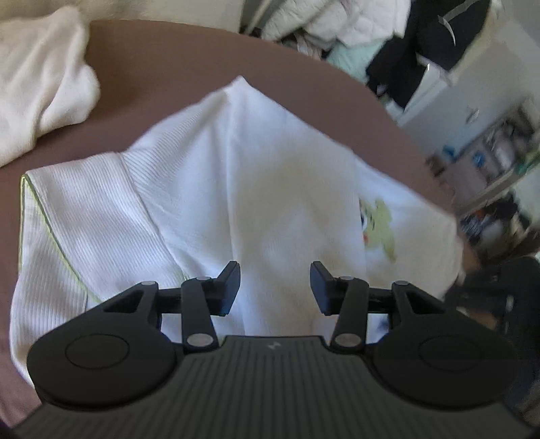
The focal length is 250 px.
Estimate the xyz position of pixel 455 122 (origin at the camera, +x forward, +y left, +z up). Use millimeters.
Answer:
(2236, -2183, 1131)

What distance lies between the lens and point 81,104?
151 millimetres

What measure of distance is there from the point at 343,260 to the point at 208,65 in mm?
318

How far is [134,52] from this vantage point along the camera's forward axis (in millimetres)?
243

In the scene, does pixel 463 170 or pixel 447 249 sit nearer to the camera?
pixel 447 249

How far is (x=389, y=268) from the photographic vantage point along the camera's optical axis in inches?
11.47

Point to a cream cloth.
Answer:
(40, 84)

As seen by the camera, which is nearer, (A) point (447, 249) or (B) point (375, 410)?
(B) point (375, 410)

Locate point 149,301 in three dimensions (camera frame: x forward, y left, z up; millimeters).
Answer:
(80, 44, -30)

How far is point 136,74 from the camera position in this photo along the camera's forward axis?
22.7 centimetres

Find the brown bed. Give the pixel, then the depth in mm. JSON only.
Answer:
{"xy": [189, 68], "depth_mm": 282}

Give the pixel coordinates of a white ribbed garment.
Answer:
[256,188]

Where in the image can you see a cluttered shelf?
[499,162]

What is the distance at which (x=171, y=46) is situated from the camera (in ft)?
0.946

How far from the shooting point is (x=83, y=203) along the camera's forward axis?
0.137 m

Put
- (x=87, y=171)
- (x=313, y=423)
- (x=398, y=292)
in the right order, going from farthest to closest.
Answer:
1. (x=87, y=171)
2. (x=398, y=292)
3. (x=313, y=423)

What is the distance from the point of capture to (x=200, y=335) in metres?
0.064

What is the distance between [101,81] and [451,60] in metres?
1.526

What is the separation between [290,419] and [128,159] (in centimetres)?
19.0

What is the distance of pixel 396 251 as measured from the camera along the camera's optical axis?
0.319 meters

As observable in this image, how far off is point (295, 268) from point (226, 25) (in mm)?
745
